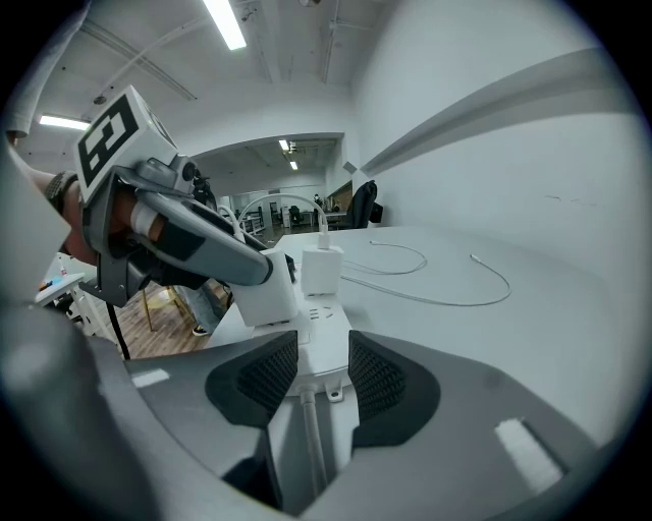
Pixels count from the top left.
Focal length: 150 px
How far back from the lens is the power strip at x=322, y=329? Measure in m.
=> It's about 0.130 m away.
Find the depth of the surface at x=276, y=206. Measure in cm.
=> About 523.3 cm from the camera.
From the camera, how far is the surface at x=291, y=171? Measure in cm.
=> The depth is 482.4 cm.
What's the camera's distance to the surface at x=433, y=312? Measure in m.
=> The surface at x=433, y=312 sits about 0.165 m away.
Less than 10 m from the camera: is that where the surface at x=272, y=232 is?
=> Yes
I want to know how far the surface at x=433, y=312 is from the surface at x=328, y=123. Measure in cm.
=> Best guess: 309.3 cm.
